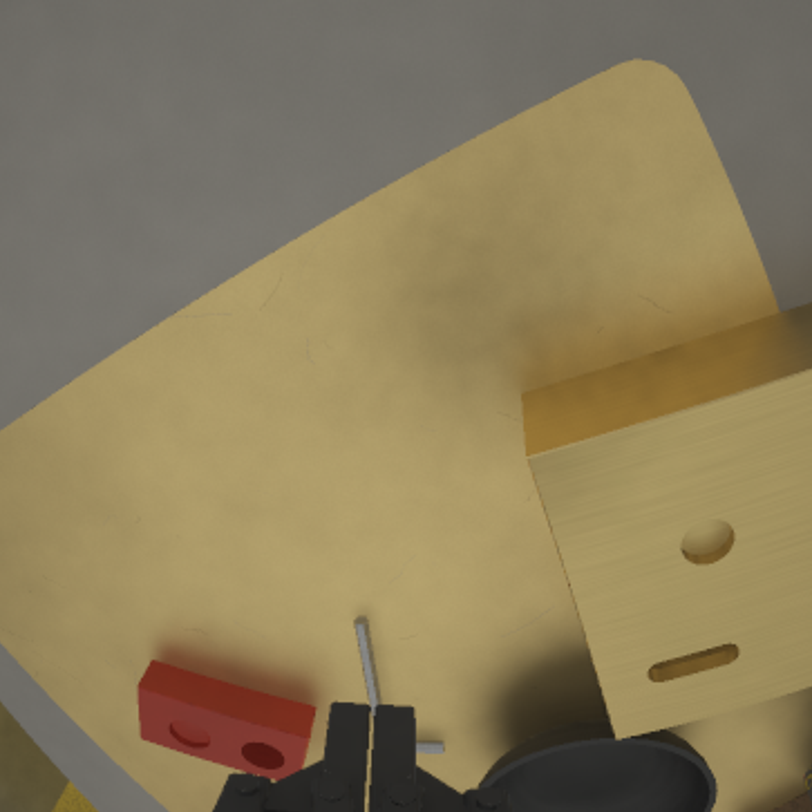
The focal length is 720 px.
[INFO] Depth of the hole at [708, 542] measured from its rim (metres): 0.004
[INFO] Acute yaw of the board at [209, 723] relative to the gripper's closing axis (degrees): 8
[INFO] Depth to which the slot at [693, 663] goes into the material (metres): 0.006
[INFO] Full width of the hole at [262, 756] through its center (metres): 0.018
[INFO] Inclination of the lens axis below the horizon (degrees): 64
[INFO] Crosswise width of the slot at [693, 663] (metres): 0.009
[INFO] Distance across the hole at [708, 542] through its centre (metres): 0.015
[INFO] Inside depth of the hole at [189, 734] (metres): 0.003
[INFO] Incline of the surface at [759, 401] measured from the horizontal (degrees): 1
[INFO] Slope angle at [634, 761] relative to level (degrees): 0
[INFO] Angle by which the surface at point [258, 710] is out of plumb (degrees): 1
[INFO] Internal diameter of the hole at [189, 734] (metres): 0.018
